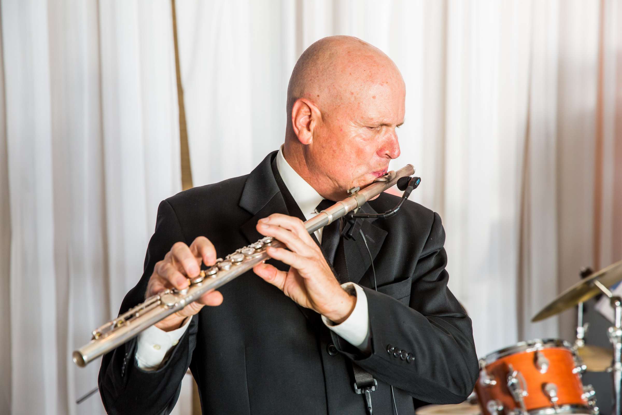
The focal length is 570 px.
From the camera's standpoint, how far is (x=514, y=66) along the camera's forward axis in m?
3.33

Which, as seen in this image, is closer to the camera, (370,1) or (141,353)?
(141,353)

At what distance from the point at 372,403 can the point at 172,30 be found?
2.04 meters

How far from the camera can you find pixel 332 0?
3.03 metres

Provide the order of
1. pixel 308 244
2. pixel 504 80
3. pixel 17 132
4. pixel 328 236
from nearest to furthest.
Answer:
pixel 308 244, pixel 328 236, pixel 17 132, pixel 504 80

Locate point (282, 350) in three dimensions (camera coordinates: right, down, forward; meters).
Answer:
(-0.07, 0.36, 1.42)

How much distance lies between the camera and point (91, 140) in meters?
2.71

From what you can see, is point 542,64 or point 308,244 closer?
point 308,244

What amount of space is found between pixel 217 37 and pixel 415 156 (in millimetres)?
1224

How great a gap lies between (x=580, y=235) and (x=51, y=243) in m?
3.04

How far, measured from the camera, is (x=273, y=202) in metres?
1.54

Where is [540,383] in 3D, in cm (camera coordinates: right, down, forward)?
(98, 75, 244)

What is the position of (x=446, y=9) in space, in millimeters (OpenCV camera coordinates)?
(761, -1107, 3199)

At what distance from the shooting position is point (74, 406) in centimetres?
275

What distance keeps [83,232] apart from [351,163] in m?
1.71

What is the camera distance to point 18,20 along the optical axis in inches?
104

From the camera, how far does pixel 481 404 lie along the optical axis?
8.50 ft

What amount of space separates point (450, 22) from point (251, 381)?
2.44 meters

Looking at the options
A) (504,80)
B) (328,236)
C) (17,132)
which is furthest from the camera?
(504,80)

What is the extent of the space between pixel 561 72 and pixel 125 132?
8.39 feet

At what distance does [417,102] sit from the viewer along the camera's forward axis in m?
3.12

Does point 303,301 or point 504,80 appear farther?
point 504,80

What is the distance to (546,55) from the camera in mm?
3391
